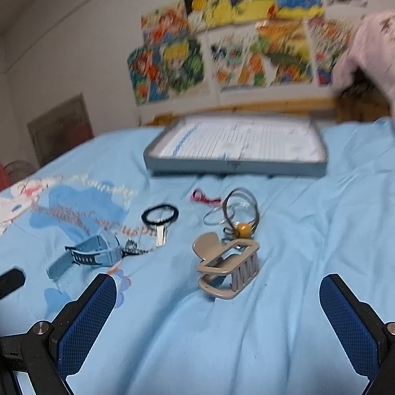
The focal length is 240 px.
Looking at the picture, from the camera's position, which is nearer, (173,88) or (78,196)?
(78,196)

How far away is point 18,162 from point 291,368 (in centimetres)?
256.1

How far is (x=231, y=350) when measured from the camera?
15.1 centimetres

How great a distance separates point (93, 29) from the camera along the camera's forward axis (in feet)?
4.25

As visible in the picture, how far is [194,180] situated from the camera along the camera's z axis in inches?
17.93

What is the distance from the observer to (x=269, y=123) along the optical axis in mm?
586

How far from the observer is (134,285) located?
21.0cm

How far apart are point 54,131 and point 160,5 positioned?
1.40 m

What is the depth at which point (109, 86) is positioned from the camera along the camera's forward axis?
1.48m

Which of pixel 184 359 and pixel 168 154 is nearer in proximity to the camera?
pixel 184 359

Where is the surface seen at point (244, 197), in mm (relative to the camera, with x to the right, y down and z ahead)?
(72, 0, 366)

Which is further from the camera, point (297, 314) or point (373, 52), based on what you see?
point (373, 52)

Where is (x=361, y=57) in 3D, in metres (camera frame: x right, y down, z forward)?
(0.475, -0.431, 0.507)

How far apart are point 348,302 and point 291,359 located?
0.11 metres

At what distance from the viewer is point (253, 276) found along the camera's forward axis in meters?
0.21

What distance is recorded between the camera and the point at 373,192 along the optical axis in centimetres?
24.8

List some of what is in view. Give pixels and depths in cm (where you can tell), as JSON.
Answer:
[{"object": "light-blue watch", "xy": [92, 253], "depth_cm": 29.1}, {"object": "yellow bead", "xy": [244, 229], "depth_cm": 26.8}, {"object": "black hair tie", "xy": [160, 214]}, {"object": "grey tray", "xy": [234, 168], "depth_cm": 41.8}, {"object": "red string", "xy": [206, 200]}]
